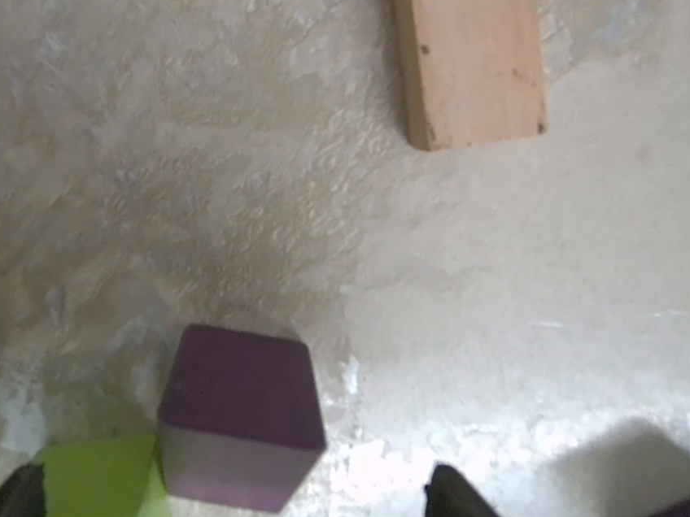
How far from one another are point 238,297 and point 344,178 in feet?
0.120

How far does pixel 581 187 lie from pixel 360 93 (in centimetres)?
5.4

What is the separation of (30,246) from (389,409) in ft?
0.306

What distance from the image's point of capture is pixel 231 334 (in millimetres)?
127

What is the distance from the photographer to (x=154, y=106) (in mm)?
117

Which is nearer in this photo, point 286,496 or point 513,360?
point 286,496

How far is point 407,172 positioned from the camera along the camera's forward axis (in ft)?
0.425

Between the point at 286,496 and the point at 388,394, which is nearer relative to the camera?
the point at 286,496

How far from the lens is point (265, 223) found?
127 mm

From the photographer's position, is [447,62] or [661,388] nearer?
[447,62]

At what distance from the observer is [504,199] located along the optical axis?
134mm

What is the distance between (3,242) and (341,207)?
0.080 metres

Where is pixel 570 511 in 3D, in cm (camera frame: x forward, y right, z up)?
(15.4, 5.2, -5.6)

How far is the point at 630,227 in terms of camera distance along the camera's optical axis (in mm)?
140

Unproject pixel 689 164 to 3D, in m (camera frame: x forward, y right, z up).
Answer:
(0.139, 0.076, 0.021)

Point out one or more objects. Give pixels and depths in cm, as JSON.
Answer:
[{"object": "purple cube", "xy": [239, 417], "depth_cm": 10.2}]

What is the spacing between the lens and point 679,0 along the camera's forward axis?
0.131m

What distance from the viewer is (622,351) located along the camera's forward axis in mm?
147
